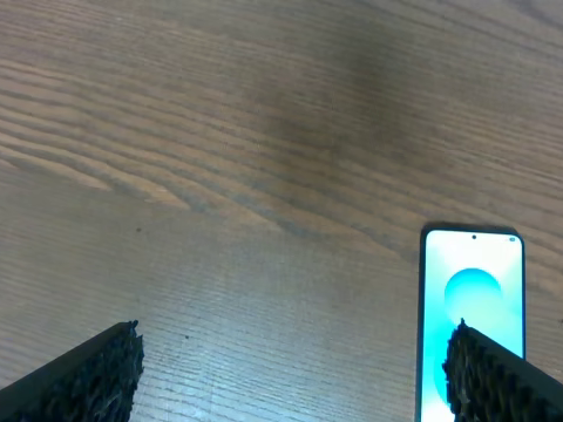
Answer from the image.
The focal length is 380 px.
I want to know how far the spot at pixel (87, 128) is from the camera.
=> About 30.2 cm.
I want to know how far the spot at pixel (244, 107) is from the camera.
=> About 30.3 cm.
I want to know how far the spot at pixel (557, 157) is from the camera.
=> About 29.4 cm.
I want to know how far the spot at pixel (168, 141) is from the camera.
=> About 29.9 cm.
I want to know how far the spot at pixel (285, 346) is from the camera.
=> About 27.5 cm.
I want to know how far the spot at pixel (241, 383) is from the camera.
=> About 27.2 cm.
